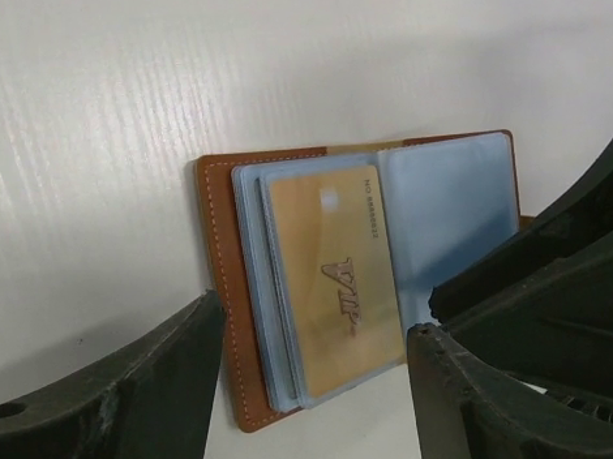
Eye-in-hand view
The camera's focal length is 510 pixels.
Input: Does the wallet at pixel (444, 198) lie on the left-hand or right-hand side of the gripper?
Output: right
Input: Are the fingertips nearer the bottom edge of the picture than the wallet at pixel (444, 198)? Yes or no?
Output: yes
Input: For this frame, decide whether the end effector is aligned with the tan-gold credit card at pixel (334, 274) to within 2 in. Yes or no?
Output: yes
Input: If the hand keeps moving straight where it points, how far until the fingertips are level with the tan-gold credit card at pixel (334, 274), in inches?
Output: 1.9 in
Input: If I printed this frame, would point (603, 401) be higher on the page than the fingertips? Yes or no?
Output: no
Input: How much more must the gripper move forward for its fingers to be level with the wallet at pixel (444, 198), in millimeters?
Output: 92 mm
